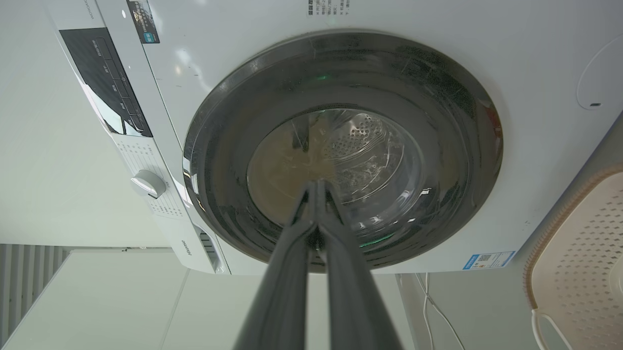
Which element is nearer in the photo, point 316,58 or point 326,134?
point 316,58

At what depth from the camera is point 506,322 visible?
678mm

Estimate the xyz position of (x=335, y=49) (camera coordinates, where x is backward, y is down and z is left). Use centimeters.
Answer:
(-26.1, -13.3, -2.5)

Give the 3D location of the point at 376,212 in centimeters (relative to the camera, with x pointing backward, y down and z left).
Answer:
(-51.8, 7.8, -13.5)

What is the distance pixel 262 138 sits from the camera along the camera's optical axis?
0.36m

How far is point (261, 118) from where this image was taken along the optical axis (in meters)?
0.33

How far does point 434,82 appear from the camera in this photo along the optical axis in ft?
0.94

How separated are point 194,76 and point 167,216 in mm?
321

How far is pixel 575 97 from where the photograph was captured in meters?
0.35

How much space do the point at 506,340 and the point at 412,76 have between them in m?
0.83

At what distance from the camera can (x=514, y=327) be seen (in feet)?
2.13

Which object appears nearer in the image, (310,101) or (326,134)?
(310,101)

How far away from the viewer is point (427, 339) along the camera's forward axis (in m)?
1.19

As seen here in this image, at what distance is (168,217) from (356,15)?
0.50 metres

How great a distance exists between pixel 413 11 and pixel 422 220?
351 millimetres

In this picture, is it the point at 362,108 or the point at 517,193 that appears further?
the point at 517,193

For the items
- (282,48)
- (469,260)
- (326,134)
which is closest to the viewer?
(282,48)

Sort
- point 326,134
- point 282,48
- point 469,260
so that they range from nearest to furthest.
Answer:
point 282,48 → point 326,134 → point 469,260

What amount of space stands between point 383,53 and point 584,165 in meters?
0.48

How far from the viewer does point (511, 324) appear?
2.179 feet

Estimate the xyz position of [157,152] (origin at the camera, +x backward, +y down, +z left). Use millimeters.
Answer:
(-409, -38, 255)

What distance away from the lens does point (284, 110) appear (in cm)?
32.4

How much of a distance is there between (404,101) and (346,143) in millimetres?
144
